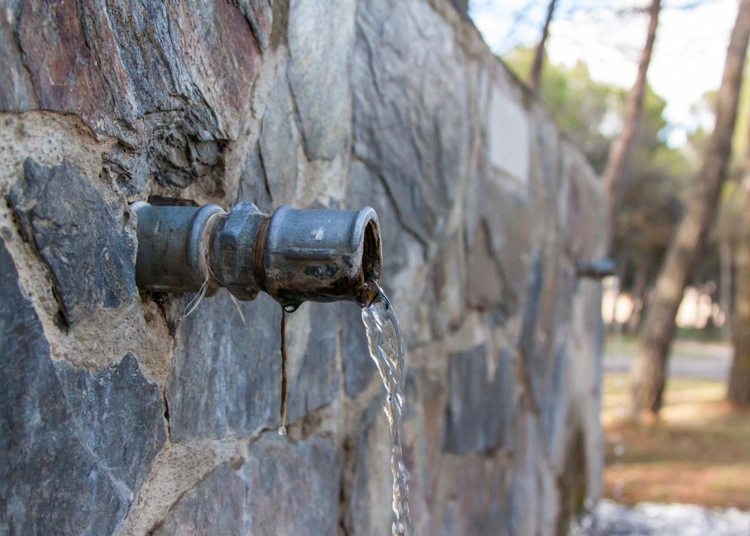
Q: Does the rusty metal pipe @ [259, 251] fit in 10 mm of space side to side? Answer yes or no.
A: No.
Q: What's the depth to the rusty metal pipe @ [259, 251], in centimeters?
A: Around 48.2 cm.
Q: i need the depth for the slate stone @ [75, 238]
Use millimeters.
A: Somewhere near 462 mm.
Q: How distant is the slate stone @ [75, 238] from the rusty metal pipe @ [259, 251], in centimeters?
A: ~7.3 cm
